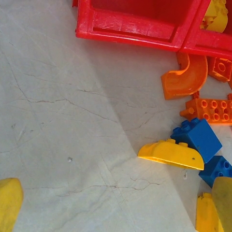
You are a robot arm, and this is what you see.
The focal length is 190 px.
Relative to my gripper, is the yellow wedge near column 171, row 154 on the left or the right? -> right
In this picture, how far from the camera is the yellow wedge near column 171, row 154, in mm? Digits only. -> 187
